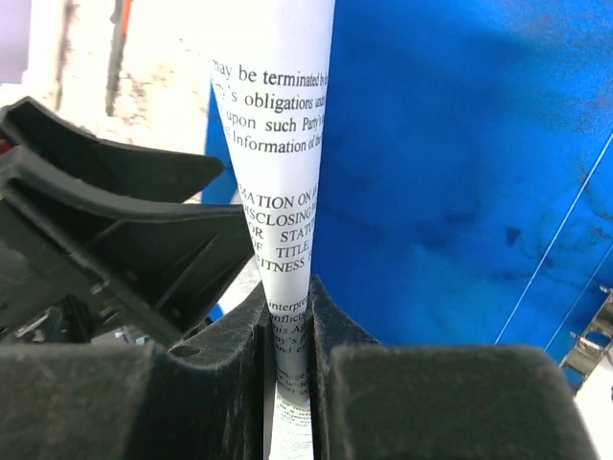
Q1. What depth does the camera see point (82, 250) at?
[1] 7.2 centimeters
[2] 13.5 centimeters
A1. [2] 13.5 centimeters

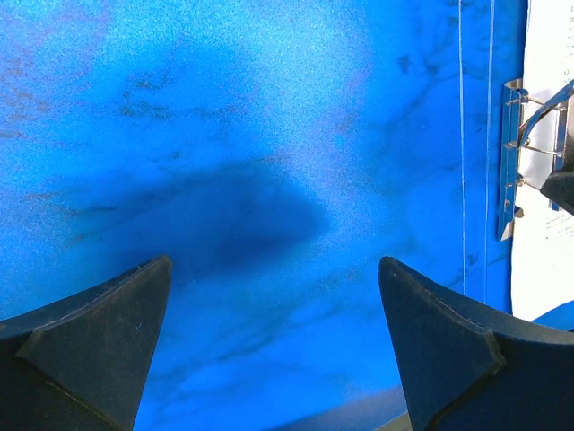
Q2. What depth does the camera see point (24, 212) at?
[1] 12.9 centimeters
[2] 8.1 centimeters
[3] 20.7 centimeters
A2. [1] 12.9 centimeters

